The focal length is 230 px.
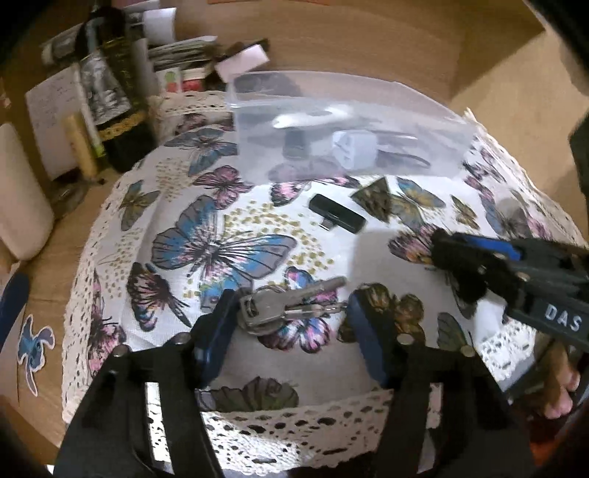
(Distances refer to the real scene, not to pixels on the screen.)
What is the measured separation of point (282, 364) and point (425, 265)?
11.7cm

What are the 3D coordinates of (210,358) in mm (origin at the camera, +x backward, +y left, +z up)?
(-70, 30, -44)

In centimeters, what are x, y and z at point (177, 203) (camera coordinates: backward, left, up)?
(-16.4, 9.5, 2.8)

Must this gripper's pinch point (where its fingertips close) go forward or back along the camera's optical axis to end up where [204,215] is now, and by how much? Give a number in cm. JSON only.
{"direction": "forward", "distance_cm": 2.7}

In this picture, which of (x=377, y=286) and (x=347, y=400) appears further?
(x=377, y=286)

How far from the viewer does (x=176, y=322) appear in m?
0.106

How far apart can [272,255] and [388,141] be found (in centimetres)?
14.1

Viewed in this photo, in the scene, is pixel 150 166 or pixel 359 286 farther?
pixel 150 166

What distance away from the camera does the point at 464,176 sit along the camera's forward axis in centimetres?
23.8

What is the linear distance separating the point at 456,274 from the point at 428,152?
0.137m

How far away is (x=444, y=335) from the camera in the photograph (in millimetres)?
108

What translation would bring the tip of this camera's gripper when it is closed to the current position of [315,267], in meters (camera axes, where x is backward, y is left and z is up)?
(-0.007, -0.013, 0.016)

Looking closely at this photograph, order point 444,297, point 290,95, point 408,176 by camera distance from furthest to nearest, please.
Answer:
1. point 290,95
2. point 408,176
3. point 444,297

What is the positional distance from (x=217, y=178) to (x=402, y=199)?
0.167 meters

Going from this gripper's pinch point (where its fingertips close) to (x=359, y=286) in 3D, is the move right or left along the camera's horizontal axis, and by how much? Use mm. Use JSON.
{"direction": "right", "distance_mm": 39}

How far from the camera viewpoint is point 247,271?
133 mm

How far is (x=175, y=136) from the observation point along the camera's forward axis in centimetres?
22.6

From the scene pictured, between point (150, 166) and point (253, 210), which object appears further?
point (150, 166)

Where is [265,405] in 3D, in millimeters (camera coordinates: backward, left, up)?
(-83, 13, -78)

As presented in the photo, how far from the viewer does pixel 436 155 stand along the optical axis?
0.197m

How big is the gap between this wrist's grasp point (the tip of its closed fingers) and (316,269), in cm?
2.1

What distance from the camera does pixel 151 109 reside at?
8.41 inches

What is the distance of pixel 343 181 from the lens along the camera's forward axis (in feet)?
0.635

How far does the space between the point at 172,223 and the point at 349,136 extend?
15.2 cm

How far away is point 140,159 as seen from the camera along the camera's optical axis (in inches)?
8.18

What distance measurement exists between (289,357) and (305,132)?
147 millimetres

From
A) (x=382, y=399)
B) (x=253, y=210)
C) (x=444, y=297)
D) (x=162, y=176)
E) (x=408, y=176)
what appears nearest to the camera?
(x=382, y=399)
